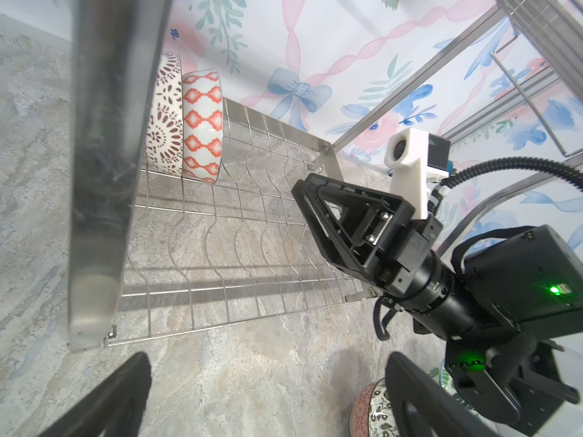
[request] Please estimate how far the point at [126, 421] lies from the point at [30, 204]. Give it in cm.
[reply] The distance is about 24.8 cm.
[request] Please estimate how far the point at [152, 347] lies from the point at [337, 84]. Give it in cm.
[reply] The distance is about 52.4 cm.
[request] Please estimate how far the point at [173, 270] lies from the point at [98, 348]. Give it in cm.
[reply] The distance is about 9.4 cm.
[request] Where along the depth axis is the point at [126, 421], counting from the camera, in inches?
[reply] Somewhere near 2.9 in.
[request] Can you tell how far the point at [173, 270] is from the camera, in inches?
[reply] Estimated at 10.7 in.
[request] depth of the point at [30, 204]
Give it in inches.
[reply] I'd say 8.3 in.
